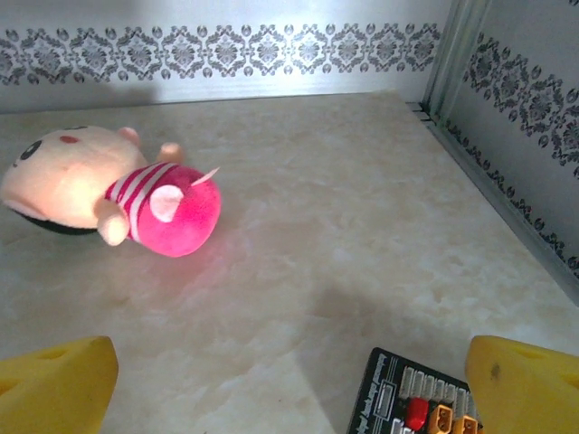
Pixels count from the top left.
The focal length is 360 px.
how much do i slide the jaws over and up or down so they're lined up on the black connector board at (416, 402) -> That's 0.080 meters to the right and 0.129 meters down.
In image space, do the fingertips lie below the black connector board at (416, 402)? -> No.
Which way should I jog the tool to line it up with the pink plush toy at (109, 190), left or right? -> Easy: left.
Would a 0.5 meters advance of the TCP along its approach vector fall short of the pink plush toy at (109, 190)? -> no
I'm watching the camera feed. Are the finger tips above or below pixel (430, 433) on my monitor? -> The finger tips appear above pixel (430, 433) in the image.
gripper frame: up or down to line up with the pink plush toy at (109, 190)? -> To aim directly at the pink plush toy at (109, 190), the end effector must shift, in its own frame, down.
